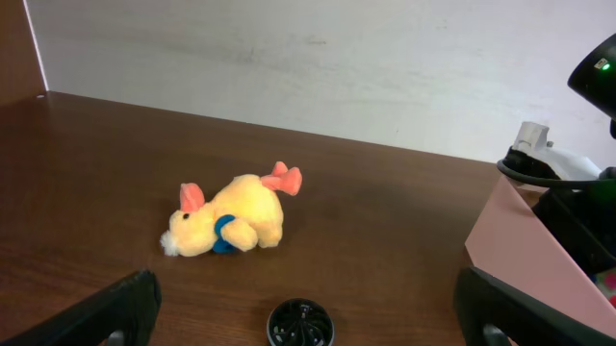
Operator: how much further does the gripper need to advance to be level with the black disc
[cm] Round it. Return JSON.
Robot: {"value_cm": 9}
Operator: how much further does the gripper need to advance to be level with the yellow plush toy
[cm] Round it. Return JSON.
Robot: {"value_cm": 18}
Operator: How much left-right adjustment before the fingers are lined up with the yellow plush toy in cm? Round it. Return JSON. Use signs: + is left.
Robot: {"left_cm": 8}
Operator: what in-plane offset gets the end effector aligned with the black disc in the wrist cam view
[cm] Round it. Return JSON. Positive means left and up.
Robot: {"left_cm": 1, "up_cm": -14}
